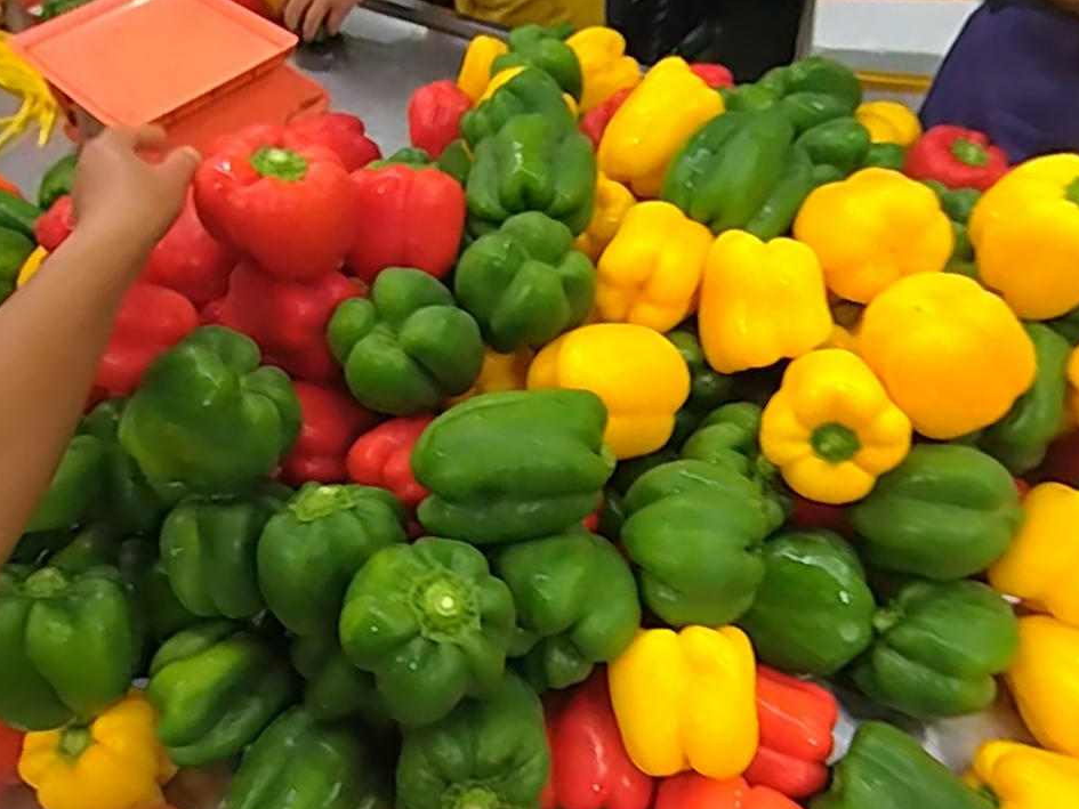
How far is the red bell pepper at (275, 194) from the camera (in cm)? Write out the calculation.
Opposite edges: (193, 200), (358, 200)
True size ≈ 11.0 cm
Apparent size = 358 - 193 = 165 px
Focal length ≈ 790 px
Depth = focal length · true size / apparent size = 790 · 11.0 / 165 = 52.7 cm
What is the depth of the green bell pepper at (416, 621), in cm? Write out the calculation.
Opposite edges: (426, 536), (426, 727)
True size ≈ 10.2 cm
Apparent size = 727 - 536 = 191 px
Depth = focal length · true size / apparent size = 790 · 10.2 / 191 = 42.2 cm
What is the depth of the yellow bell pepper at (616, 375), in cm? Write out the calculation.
Opposite edges: (546, 346), (667, 442)
True size ≈ 10.9 cm
Apparent size = √((667 - 546)² + (442 - 346)²) = 154 px
Depth = focal length · true size / apparent size = 790 · 10.9 / 154 = 55.9 cm
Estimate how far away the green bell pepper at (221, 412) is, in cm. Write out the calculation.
Opposite edges: (158, 493), (281, 370)
True size ≈ 11.1 cm
Apparent size = √((281 - 158)² + (493 - 370)²) = 174 px
Depth = focal length · true size / apparent size = 790 · 11.1 / 174 = 50.4 cm
